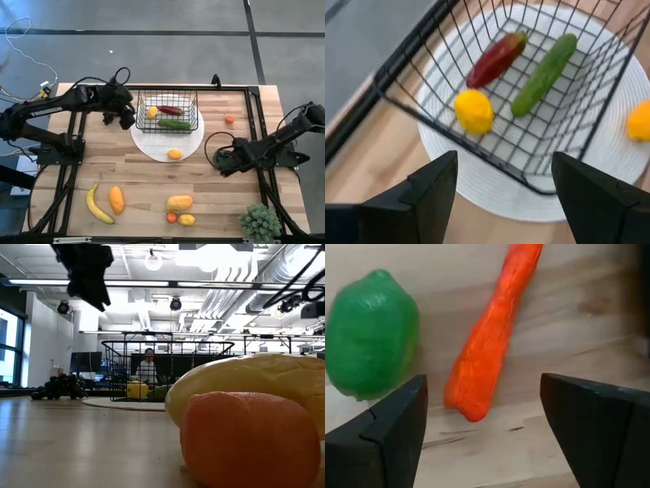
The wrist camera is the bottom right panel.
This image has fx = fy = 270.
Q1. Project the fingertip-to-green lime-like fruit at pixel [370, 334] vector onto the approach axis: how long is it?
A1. 1.1 inches

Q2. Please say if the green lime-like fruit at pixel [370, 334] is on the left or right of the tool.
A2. left

